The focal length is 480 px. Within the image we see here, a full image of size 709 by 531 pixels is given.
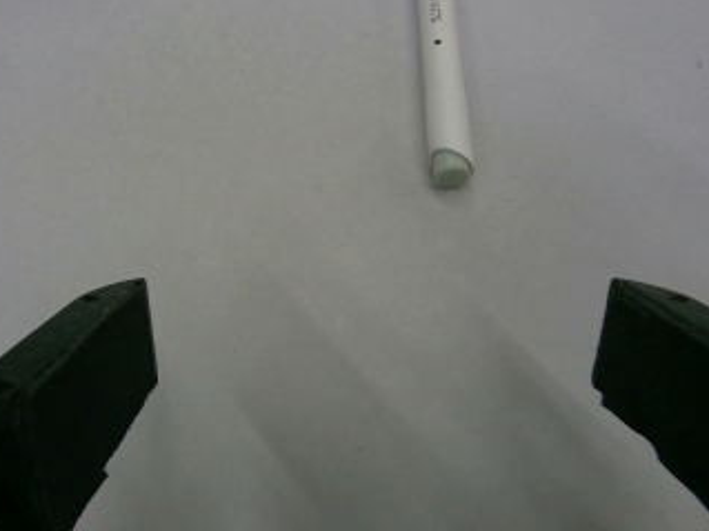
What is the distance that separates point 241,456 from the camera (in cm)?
11.2

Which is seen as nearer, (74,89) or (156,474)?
(156,474)

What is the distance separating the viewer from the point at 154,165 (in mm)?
147

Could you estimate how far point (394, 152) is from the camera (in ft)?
0.491

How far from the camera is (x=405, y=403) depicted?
0.385ft

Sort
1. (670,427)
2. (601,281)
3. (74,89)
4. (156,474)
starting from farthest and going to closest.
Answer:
(74,89) → (601,281) → (156,474) → (670,427)

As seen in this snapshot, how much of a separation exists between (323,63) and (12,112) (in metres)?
0.106

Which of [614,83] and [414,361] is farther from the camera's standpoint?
[614,83]

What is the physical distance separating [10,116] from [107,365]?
13.1 centimetres

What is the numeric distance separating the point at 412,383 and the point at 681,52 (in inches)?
5.88

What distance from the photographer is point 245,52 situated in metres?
0.168

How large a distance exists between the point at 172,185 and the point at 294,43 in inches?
2.74

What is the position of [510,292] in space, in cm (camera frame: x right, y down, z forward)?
(4.1, 0.7, 13.0)

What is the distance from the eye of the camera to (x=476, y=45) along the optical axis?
0.170 meters

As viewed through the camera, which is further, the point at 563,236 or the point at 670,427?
the point at 563,236

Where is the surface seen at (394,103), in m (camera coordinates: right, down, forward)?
(0.013, -0.053, 0.158)

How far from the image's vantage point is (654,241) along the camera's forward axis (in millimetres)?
137

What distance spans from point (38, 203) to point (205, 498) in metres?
0.100

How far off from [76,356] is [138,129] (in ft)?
0.359

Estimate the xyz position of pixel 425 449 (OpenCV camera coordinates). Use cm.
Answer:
(1.6, 4.3, 11.3)

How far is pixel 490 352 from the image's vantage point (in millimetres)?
123

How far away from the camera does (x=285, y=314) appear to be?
0.127m

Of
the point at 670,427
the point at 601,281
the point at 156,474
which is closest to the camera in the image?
the point at 670,427
